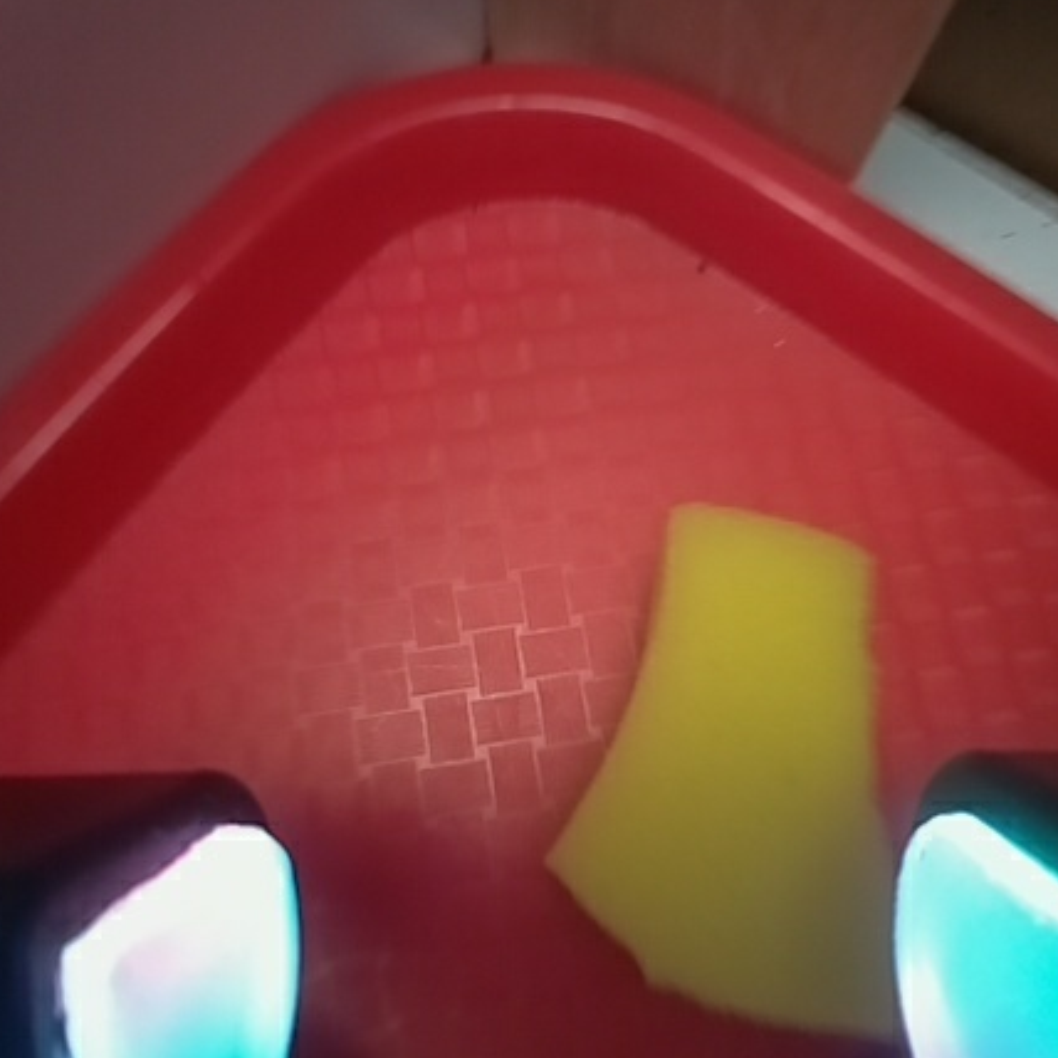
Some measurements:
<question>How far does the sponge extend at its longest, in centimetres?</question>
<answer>Roughly 5.7cm</answer>
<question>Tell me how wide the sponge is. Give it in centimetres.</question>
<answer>Roughly 3.2cm</answer>
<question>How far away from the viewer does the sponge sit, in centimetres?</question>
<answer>Roughly 9.2cm</answer>
